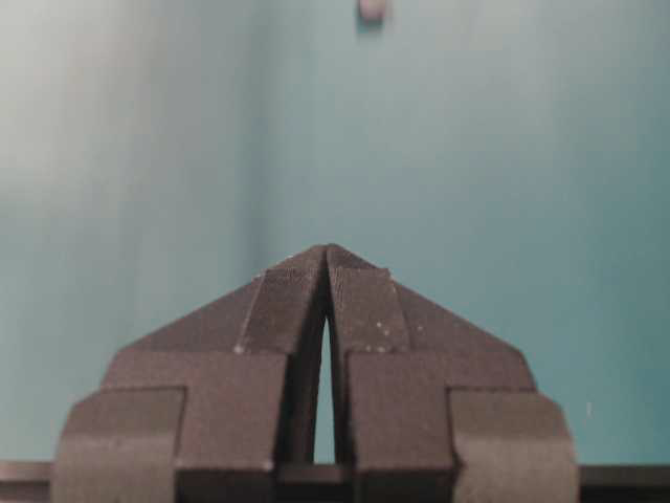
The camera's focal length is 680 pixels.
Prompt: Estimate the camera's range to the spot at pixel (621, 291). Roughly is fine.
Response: 15 inches

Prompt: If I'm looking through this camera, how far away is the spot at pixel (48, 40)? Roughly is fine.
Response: 18 inches

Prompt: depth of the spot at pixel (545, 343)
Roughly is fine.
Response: 15 inches

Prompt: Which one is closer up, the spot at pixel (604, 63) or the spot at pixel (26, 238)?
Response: the spot at pixel (26, 238)

